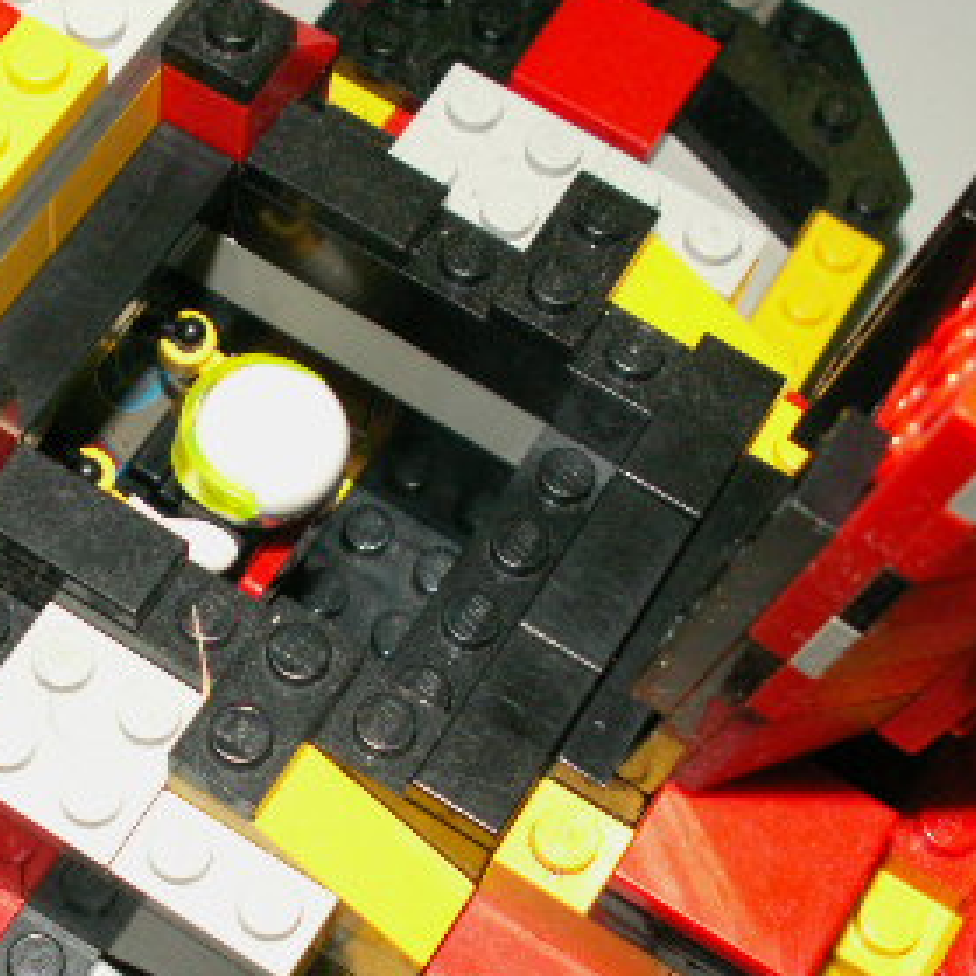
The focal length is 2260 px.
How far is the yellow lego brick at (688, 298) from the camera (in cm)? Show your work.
Edge pixels: (629, 267), (783, 373)
Actual size: about 1.7 cm
Size in pixels = sqrt((783 - 629)^2 + (373 - 267)^2) = 187 px
Distance from the camera = focal length * actual size / size in pixels = 2260 * 1.7 / 187 = 20.5 cm
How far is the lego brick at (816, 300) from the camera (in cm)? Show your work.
Edge pixels: (856, 229), (767, 365)
Actual size: about 1.6 cm
Size in pixels = sqrt((856 - 767)^2 + (365 - 229)^2) = 163 px
Distance from the camera = focal length * actual size / size in pixels = 2260 * 1.6 / 163 = 22.2 cm
